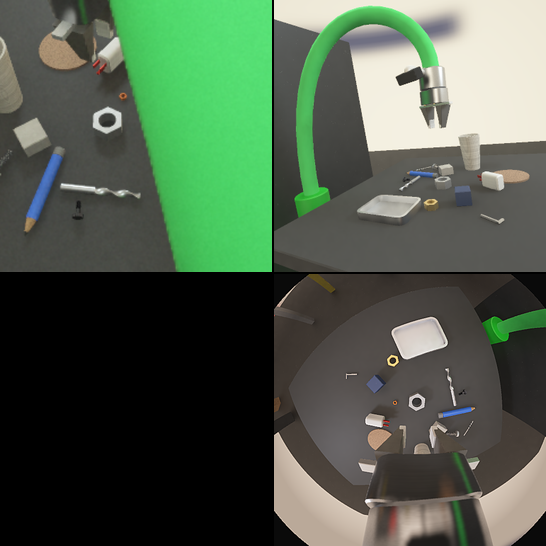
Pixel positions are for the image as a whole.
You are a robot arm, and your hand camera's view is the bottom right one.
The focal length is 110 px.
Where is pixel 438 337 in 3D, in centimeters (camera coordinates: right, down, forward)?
(7.3, -18.4, 21.6)

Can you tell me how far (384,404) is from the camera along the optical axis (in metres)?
0.28

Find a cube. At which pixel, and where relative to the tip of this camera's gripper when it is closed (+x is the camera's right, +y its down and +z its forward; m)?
[376, 383], offset (-0.088, -0.088, 0.101)

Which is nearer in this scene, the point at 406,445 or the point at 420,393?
the point at 420,393

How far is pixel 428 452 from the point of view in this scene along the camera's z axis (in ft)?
0.93

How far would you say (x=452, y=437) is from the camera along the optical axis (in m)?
0.32

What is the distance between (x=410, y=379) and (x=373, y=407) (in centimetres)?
12.6

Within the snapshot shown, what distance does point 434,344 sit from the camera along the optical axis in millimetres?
223

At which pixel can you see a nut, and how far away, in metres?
(417,406), 0.268 metres

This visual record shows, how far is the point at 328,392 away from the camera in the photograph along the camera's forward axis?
265 mm

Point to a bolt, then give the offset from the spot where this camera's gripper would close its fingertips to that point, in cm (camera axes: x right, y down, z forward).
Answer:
(462, 392), offset (13.4, -7.4, 12.9)

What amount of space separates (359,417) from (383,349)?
20.6cm

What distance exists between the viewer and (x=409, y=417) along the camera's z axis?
0.29 meters

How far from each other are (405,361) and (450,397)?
155mm

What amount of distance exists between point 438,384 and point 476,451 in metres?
0.32

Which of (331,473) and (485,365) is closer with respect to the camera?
(485,365)

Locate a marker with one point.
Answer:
(455, 412)

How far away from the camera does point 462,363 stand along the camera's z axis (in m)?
0.24

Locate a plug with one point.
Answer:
[376, 420]

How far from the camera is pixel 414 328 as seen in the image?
0.686ft

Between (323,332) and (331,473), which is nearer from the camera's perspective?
(323,332)

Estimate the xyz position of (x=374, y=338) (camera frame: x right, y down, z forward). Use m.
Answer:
(-0.093, -0.185, 0.219)
